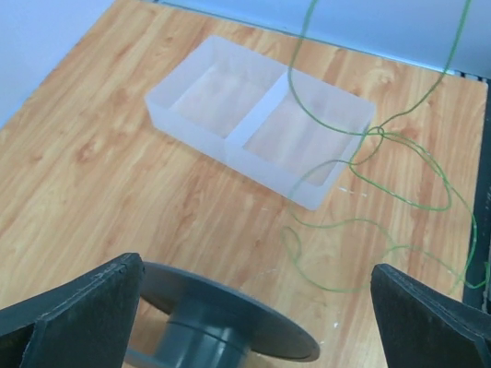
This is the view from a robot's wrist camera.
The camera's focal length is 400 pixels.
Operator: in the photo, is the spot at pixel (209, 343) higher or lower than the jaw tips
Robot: lower
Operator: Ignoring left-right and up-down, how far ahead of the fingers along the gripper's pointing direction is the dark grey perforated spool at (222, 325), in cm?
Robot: 6.2
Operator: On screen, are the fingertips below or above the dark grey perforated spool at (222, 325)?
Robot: above
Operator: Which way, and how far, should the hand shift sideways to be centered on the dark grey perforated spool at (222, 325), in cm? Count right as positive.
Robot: -3.0
